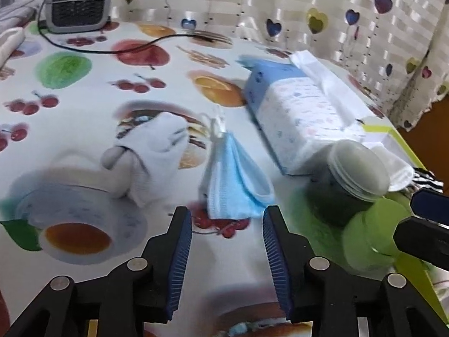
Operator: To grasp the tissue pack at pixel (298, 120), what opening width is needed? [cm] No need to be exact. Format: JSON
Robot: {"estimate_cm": 8}
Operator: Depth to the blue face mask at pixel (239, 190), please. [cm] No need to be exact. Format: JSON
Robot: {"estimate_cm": 21}
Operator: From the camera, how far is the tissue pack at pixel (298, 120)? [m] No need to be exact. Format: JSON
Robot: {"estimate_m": 0.24}
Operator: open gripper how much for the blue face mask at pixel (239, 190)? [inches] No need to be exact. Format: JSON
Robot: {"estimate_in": 2}
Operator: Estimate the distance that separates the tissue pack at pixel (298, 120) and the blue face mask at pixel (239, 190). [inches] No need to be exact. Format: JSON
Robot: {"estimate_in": 4}
